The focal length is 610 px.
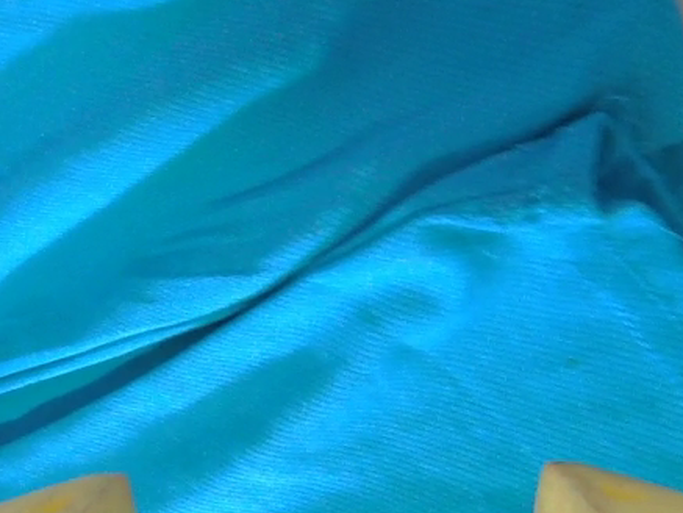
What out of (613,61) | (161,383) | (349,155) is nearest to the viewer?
(613,61)

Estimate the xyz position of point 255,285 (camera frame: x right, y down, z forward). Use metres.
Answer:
(-0.023, 0.008, 0.160)

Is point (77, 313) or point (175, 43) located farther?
point (77, 313)

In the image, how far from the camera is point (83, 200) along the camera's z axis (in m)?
0.178

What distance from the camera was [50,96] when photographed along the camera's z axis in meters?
0.174

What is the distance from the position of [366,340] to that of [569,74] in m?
0.077

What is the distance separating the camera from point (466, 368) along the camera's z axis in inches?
5.84

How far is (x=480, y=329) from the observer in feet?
0.477

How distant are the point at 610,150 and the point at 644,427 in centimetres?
6.2

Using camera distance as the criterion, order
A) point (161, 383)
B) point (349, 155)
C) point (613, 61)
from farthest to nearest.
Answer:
point (161, 383) → point (349, 155) → point (613, 61)

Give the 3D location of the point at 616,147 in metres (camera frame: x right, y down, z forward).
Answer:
(0.057, -0.023, 0.128)

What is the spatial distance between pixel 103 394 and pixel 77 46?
10.5 centimetres

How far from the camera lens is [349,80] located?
14.5 centimetres

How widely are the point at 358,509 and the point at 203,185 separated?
3.84 inches

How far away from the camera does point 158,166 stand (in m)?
0.167

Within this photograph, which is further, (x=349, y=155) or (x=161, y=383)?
(x=161, y=383)

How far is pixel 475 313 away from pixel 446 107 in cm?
4.8

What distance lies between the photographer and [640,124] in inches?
5.01

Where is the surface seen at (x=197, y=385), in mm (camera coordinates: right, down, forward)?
(-42, 37, 175)

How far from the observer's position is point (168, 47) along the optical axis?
0.519ft

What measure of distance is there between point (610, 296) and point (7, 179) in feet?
0.568

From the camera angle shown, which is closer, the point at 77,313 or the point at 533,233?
the point at 533,233

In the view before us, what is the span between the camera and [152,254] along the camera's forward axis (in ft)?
0.564
